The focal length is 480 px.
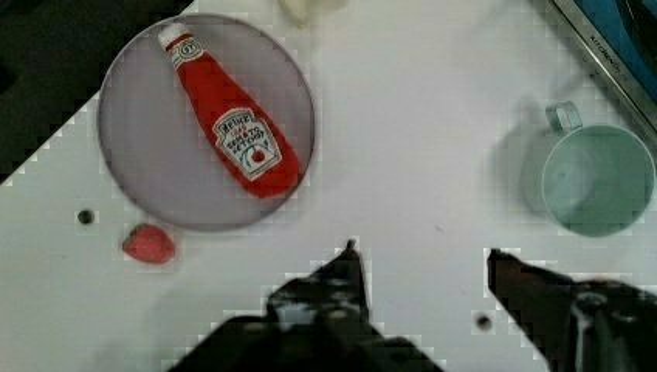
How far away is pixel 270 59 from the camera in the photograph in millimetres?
544

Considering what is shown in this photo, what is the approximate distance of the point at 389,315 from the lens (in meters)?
0.58

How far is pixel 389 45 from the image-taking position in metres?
0.58

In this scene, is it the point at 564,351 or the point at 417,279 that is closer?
the point at 564,351

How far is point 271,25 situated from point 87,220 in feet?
1.04

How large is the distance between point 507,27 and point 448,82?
0.10 metres

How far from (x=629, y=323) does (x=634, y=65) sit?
546mm

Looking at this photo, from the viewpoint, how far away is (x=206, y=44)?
0.54 m

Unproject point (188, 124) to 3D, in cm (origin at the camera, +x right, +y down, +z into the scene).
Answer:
(-17.0, -6.5, 55.3)

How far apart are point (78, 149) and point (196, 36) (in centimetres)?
19.7

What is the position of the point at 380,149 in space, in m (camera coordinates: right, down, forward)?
(0.054, -0.038, 0.579)

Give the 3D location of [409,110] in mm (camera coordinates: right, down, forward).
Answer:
(90, -85, 580)

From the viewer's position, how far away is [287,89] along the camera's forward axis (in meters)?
0.55

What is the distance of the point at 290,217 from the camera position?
0.57 m

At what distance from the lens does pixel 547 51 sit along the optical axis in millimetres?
586

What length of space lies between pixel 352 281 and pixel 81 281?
21.20 inches

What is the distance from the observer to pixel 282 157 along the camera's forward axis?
503mm

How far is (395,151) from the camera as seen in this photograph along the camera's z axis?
580 mm

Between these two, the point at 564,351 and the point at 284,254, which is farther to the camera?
the point at 284,254

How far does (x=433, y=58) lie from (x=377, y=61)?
0.223 feet
